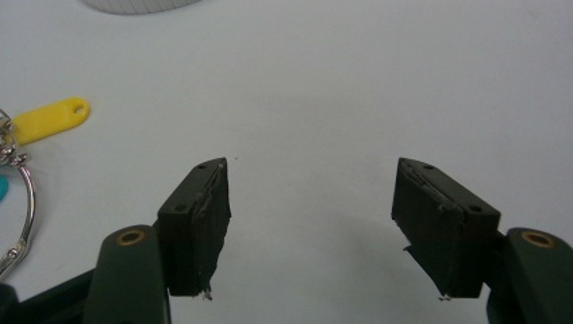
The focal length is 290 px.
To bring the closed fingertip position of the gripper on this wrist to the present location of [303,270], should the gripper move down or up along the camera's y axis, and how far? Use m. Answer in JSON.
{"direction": "down", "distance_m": 0.039}

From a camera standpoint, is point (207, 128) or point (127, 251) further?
point (207, 128)

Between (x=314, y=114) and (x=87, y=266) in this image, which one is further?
(x=314, y=114)

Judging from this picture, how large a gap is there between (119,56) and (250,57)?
0.308ft

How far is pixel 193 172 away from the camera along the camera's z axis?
0.089m

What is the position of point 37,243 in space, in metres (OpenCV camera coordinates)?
(-0.119, 0.039, 0.139)

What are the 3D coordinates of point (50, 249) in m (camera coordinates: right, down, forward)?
(-0.111, 0.041, 0.137)

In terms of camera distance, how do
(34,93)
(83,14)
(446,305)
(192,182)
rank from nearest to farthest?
(192,182) < (446,305) < (34,93) < (83,14)

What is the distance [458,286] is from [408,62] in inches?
5.67

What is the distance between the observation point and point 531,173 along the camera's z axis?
137mm

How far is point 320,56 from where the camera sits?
0.186m

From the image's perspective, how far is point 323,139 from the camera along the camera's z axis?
0.155 m

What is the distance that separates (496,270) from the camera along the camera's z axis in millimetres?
66

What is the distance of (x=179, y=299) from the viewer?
0.396 feet

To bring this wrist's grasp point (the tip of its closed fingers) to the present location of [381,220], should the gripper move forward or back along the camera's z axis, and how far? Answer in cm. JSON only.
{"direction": "forward", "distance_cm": 1.9}

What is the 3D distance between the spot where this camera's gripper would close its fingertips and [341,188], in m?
0.034

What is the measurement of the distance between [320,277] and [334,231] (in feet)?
0.067

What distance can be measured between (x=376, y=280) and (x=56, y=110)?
202mm

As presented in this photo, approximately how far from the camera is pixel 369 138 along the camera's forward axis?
0.503ft

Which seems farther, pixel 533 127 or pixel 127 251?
pixel 533 127

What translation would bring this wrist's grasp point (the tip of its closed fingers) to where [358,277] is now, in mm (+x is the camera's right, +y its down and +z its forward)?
(21, 41, 8)

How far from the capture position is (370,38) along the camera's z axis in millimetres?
191

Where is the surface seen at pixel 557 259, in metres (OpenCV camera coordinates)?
(0.053, 0.019, 0.058)

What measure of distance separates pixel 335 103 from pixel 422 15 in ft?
0.320

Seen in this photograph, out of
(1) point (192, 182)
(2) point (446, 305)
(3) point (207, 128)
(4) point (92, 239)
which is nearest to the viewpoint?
(1) point (192, 182)

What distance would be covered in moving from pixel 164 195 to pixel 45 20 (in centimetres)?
20.2

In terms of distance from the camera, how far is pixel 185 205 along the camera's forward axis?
7.1 centimetres
